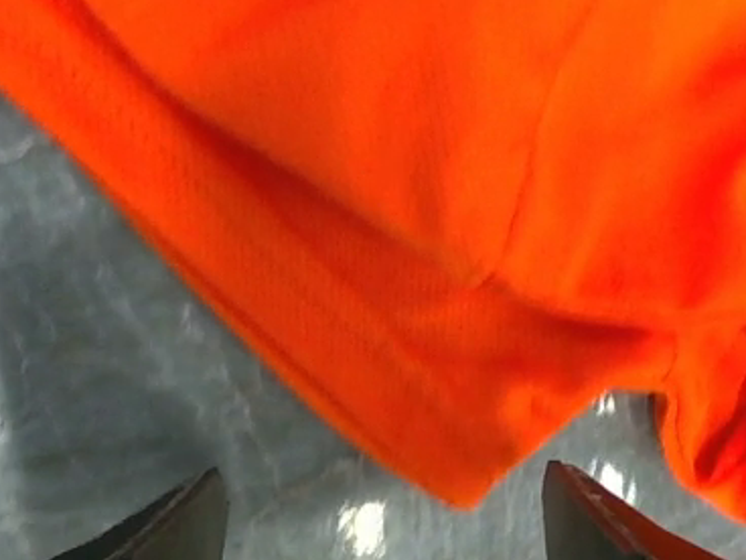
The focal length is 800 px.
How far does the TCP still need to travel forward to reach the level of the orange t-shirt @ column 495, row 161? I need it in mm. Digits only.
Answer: 30
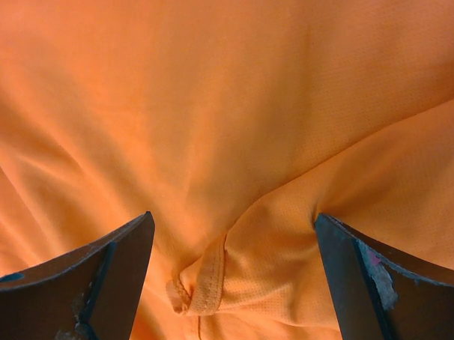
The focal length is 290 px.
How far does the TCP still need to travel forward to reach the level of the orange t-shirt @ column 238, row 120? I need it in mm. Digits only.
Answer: 39
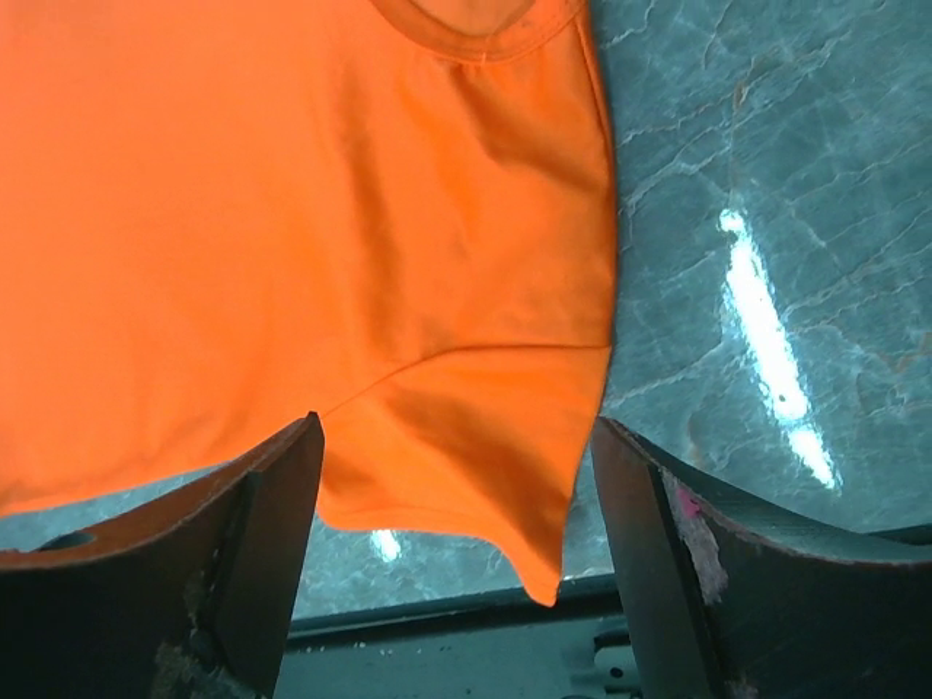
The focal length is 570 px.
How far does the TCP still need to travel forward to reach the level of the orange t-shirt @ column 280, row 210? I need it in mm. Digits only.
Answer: 164
